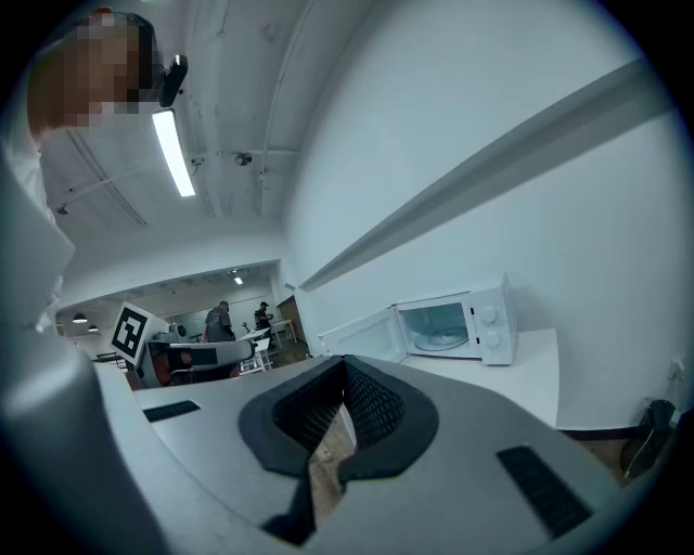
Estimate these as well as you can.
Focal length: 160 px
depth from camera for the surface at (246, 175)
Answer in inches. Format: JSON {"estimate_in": 84.3}
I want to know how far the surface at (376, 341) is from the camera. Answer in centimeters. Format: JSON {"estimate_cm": 64.2}
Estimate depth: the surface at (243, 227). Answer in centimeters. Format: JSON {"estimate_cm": 291.7}
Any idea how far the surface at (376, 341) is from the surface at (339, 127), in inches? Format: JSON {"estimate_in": 62.9}
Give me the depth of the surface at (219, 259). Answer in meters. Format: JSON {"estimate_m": 2.584}
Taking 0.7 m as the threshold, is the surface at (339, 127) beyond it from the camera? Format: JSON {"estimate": true}
